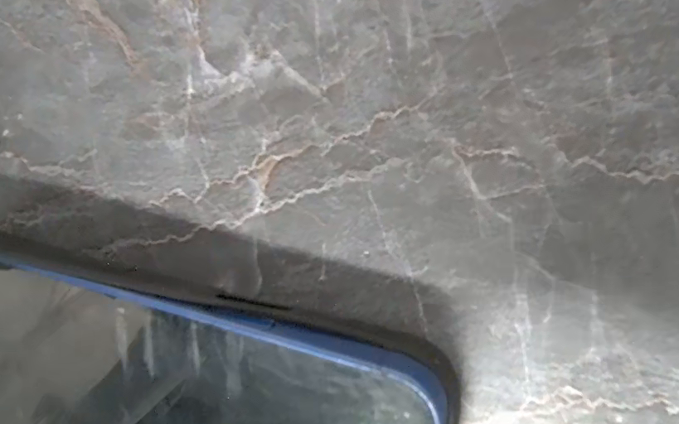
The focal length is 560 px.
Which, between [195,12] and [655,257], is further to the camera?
[195,12]

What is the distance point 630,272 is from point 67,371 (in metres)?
0.147

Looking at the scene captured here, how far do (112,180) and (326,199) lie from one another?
0.200ft

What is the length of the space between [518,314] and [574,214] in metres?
0.026

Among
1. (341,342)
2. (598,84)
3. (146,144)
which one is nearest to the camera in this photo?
(598,84)

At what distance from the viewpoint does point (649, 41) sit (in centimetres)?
10.5

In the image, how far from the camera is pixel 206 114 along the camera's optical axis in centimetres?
14.8

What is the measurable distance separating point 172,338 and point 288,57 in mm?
72

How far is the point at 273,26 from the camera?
137mm

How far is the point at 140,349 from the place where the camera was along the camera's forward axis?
0.157 m

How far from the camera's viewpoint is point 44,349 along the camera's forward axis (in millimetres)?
170

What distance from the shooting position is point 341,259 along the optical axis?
5.57 inches

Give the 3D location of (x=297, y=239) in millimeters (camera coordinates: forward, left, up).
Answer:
(145, 9, -6)

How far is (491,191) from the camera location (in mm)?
124

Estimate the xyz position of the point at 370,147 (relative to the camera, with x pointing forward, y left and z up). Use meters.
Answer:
(0.133, -0.008, 0.015)

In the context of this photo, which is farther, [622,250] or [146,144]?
[146,144]

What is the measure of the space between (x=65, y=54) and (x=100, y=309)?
0.063 meters

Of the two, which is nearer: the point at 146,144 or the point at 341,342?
the point at 341,342

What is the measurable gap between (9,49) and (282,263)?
93 mm

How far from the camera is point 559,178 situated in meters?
0.118

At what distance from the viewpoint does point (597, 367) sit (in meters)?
0.122

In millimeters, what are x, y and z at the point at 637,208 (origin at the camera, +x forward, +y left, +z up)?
(113, -65, 1)

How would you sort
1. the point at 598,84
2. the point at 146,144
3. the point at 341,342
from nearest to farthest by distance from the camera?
the point at 598,84
the point at 341,342
the point at 146,144
